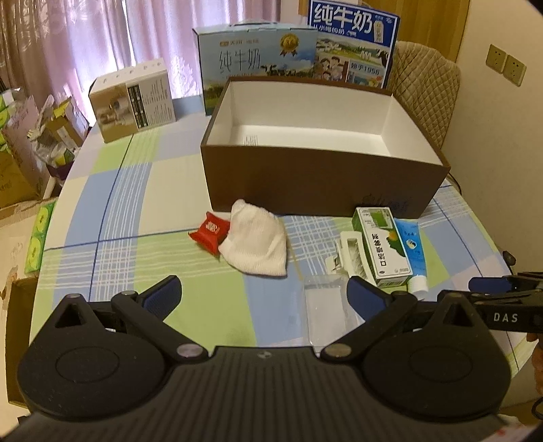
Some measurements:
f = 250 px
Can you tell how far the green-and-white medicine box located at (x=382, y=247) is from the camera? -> 29.9 cm
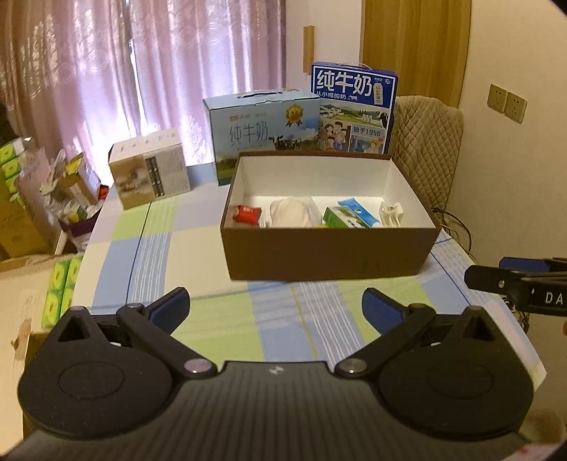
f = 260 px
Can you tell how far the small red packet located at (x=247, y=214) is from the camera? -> 46.2 cm
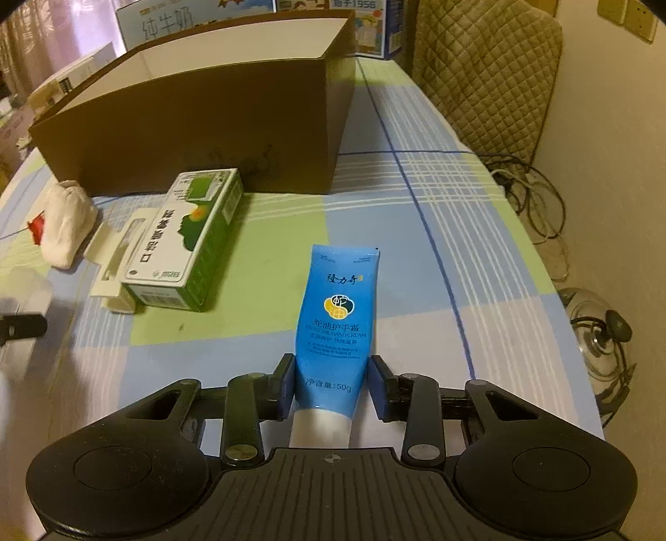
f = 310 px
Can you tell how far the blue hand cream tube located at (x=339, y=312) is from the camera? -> 15.3 cm
